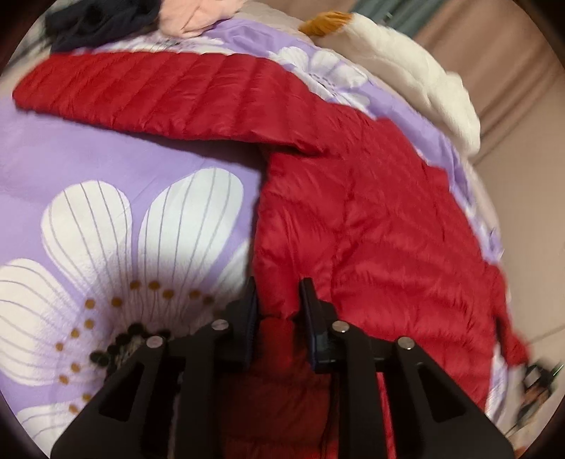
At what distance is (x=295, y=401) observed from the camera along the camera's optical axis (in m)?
0.070

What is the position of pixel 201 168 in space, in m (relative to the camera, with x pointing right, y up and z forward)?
(-0.050, 0.040, 0.128)

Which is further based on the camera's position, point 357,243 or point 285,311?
point 357,243

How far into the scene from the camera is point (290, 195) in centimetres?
12.7

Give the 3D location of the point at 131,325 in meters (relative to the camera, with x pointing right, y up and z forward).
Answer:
(-0.065, -0.040, 0.072)

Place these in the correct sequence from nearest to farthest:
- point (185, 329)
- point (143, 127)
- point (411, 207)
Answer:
1. point (185, 329)
2. point (143, 127)
3. point (411, 207)

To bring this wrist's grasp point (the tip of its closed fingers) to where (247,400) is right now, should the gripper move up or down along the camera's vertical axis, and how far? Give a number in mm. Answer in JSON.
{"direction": "down", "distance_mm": 30}

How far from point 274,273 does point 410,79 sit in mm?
525

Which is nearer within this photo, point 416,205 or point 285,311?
point 285,311

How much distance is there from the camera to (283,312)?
92mm

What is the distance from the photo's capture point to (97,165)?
96 mm

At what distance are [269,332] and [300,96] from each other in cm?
18.5

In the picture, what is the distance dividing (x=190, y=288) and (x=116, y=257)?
4.1cm

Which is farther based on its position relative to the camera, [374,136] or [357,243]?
[374,136]

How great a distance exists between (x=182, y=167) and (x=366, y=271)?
13.0 cm

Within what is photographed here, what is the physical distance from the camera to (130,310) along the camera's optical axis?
0.076 m

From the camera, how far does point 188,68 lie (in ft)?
0.458

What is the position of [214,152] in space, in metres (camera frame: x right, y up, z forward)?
(-0.045, 0.054, 0.137)

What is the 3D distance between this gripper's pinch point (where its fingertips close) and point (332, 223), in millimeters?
52

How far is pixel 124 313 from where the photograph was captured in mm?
73

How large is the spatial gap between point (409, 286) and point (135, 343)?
167 mm

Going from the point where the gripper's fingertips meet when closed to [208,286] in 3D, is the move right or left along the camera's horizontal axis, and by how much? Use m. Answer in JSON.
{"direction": "left", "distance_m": 0.034}

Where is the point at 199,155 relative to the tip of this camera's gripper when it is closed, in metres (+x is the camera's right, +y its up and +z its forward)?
(-0.053, 0.086, 0.001)

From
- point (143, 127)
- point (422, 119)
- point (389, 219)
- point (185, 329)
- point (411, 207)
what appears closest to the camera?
point (185, 329)

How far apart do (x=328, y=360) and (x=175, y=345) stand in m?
0.055

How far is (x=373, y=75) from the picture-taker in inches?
14.62

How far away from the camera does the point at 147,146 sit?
118 millimetres
